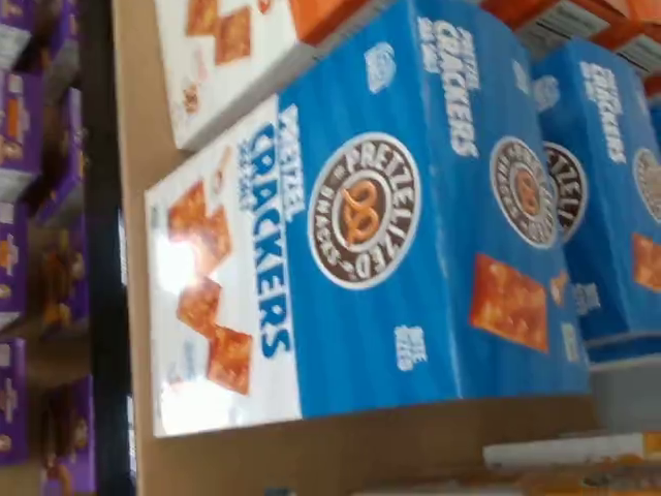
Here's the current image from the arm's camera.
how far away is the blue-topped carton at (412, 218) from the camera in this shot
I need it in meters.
0.206 meters
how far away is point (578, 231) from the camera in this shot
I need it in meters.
0.283 meters
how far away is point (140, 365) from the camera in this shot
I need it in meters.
0.344 meters
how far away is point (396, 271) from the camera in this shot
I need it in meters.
0.208 meters
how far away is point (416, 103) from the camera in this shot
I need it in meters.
0.210 meters
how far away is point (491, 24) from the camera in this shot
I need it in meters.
0.241 meters
